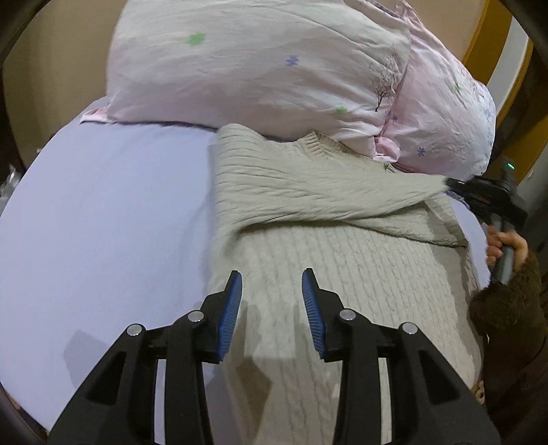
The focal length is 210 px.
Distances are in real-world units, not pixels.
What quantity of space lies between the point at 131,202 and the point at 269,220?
15.4cm

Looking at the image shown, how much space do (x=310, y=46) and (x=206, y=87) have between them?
0.561 feet

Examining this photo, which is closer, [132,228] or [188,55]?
[132,228]

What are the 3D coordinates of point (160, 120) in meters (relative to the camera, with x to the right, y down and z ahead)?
(-0.188, -0.180, 0.289)

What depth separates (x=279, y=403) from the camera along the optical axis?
0.404ft

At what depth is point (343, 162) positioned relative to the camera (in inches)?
13.96

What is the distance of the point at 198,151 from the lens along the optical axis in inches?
10.55

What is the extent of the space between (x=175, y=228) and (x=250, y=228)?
77mm

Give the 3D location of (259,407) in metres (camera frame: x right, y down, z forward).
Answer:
(-0.009, 0.139, 0.118)

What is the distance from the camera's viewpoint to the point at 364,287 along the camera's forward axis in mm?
214

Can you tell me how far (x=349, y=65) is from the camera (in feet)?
0.845

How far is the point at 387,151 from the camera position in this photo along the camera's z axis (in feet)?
1.324

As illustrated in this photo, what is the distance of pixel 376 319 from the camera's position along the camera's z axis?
0.190 meters

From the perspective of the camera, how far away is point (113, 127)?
0.263 m

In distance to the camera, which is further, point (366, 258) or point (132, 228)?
point (366, 258)

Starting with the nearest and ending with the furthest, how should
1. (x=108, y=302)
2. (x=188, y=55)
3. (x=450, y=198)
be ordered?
(x=108, y=302)
(x=188, y=55)
(x=450, y=198)

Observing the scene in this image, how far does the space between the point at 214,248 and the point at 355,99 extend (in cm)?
34.5

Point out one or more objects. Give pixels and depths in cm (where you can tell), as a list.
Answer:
- cream cable-knit sweater (342, 274)
- lavender bed sheet (102, 222): 17.0 cm
